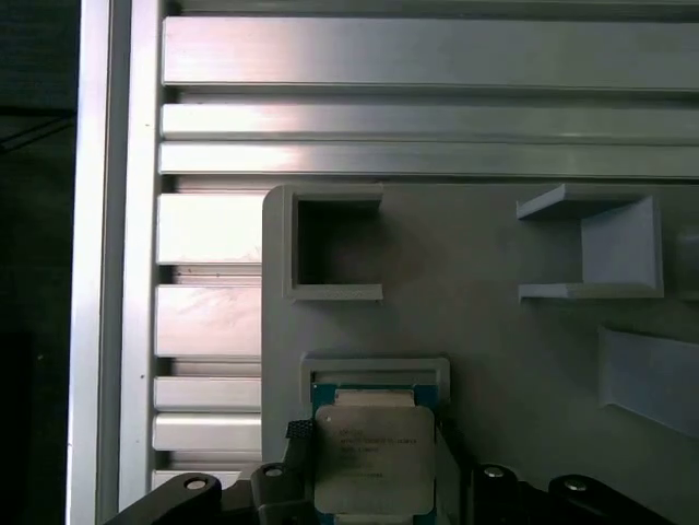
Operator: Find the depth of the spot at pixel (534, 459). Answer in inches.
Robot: It's 7.0 inches away.
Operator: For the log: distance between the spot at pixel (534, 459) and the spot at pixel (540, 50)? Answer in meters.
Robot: Looks like 0.178 meters.
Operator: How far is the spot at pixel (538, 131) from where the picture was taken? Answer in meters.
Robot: Close to 0.192 meters.
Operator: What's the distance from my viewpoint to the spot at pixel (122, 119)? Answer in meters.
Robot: The depth is 0.193 meters.
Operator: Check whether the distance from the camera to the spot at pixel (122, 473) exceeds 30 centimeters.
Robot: Nope.
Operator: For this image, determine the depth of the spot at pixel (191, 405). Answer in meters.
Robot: About 0.186 meters.
